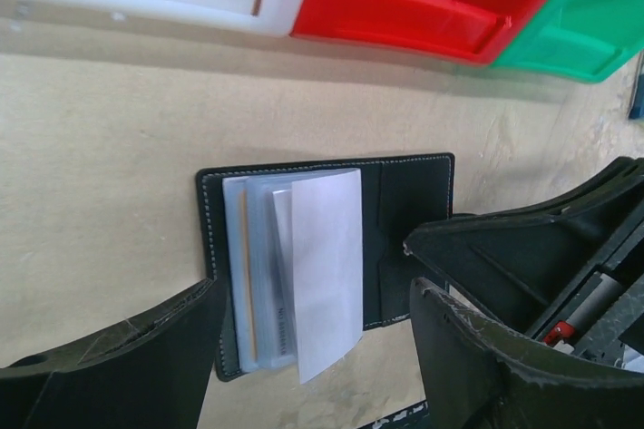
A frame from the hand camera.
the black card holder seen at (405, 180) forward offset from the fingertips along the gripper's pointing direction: 0.090 meters.
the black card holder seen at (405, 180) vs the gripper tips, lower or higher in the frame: Higher.
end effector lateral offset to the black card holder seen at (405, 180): Right: 0.049 meters.
